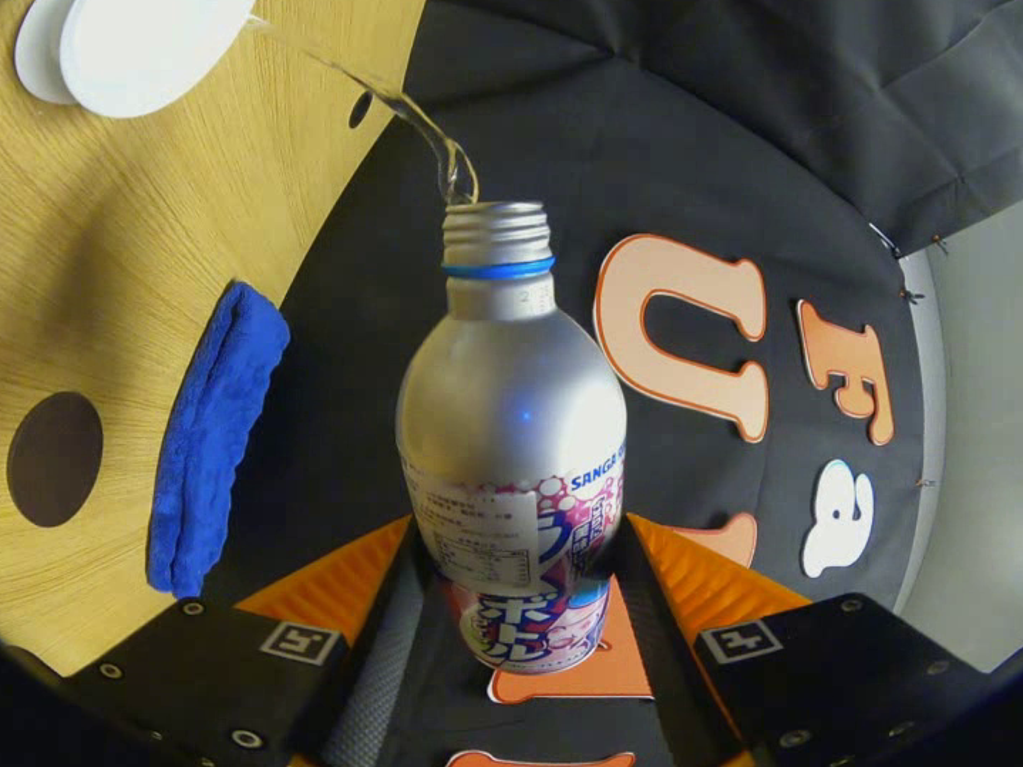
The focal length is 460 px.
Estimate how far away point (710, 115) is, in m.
0.632
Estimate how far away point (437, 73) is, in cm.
53.4
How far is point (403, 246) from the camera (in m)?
0.497
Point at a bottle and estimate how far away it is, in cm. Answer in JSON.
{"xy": [510, 417], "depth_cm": 9.1}
